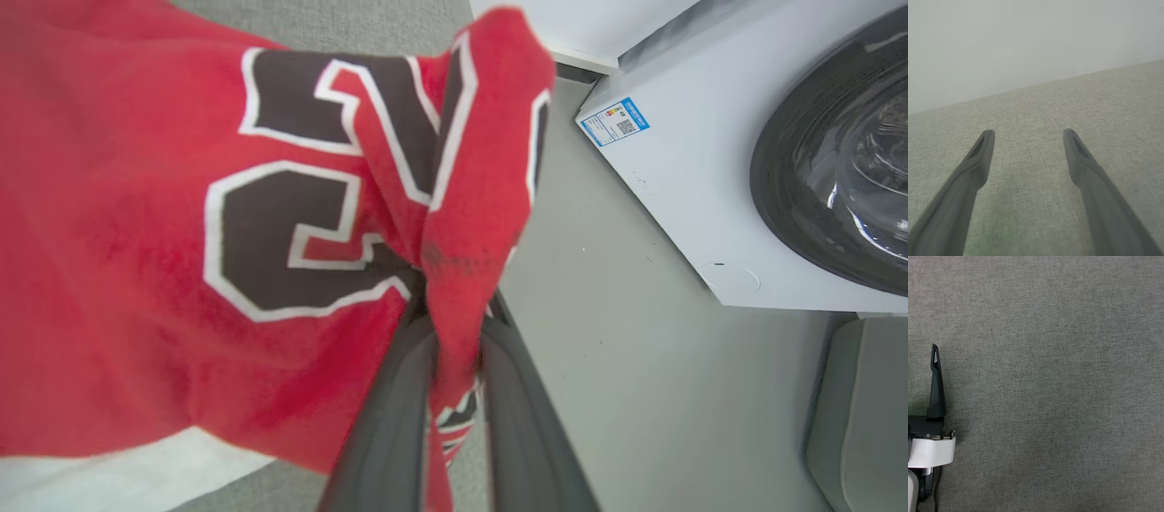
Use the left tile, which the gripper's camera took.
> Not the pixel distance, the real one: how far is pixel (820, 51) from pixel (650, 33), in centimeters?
Approximately 29.2cm.
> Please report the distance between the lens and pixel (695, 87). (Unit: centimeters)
Roughly 51.3cm from the viewpoint.
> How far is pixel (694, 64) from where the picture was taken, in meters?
Looks like 0.505m.
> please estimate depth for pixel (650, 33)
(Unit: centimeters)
Pixel (650, 33) sits about 62.9cm away.
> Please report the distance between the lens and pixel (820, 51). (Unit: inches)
Pixel (820, 51) sits about 15.7in away.
